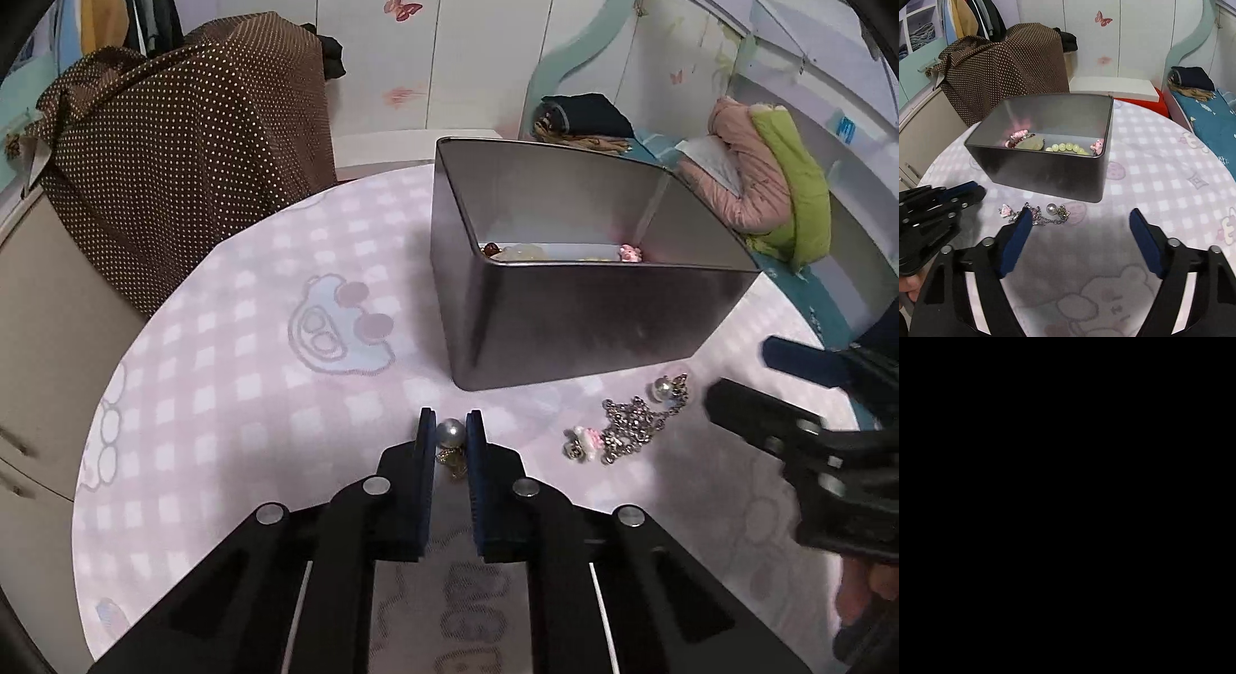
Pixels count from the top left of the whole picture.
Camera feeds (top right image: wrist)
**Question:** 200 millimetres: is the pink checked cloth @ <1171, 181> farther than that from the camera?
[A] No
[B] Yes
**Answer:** [A]

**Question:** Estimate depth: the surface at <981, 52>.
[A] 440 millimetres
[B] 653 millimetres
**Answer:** [A]

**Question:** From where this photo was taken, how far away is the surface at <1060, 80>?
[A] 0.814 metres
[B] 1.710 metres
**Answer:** [A]

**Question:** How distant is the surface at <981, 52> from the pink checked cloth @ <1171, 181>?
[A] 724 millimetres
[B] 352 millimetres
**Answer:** [A]

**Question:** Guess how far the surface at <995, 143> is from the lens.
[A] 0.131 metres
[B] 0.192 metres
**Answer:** [B]

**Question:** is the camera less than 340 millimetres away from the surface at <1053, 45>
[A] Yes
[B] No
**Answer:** [B]

